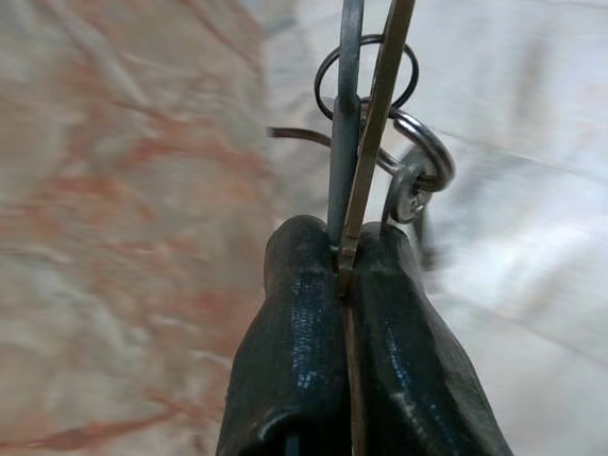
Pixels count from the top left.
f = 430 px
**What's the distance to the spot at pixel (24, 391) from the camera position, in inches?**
Maybe 12.0 inches.

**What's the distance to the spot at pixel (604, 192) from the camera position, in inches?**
Maybe 26.9 inches.

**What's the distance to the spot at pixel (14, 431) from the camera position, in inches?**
Maybe 11.5 inches.

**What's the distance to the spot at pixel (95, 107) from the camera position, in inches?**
Maybe 16.8 inches.

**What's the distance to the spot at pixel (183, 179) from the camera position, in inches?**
Maybe 20.2 inches.

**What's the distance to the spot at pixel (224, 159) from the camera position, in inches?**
Maybe 23.4 inches.

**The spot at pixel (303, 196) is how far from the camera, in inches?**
Roughly 36.5 inches from the viewpoint.

